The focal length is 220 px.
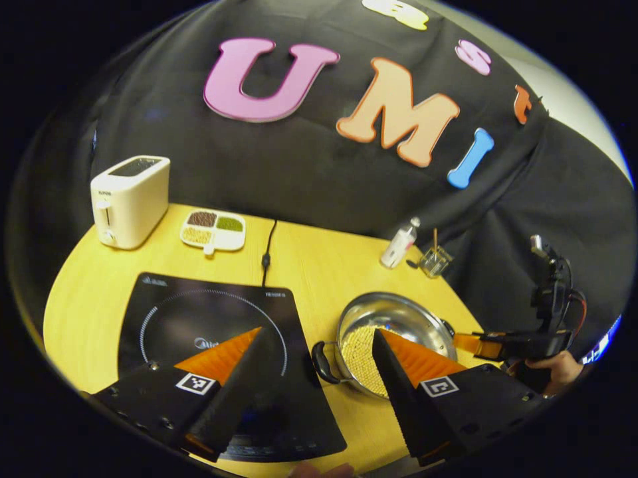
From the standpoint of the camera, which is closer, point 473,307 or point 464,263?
point 464,263

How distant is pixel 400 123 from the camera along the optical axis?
0.46 meters

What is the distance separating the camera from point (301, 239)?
0.57m

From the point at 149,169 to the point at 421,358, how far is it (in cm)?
52.1

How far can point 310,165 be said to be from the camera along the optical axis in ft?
1.71

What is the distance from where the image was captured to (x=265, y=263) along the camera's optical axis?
0.41 meters

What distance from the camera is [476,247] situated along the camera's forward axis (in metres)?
0.72

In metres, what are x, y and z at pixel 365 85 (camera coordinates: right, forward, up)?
(0.112, 0.383, 0.433)

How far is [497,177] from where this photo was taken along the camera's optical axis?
1.993ft

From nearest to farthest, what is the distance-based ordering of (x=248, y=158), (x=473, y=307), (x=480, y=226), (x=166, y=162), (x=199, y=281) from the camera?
(x=199, y=281) → (x=166, y=162) → (x=248, y=158) → (x=480, y=226) → (x=473, y=307)

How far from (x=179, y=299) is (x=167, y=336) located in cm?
6.7

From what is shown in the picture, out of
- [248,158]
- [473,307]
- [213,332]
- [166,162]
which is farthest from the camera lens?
[473,307]

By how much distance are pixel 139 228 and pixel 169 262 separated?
102mm

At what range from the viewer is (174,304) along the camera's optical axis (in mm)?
225

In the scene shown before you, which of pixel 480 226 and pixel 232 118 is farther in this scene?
pixel 480 226

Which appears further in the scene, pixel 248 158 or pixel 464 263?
pixel 464 263

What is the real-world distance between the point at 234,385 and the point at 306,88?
569 millimetres

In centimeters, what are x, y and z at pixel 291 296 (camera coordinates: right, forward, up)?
(-4.6, 33.6, -10.7)

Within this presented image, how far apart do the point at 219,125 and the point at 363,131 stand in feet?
1.17

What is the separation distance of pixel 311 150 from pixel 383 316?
46.9 cm

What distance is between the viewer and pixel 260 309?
0.941 feet

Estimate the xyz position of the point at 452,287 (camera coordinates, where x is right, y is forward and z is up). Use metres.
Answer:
(0.608, 0.804, -0.247)

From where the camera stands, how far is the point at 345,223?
2.228 ft
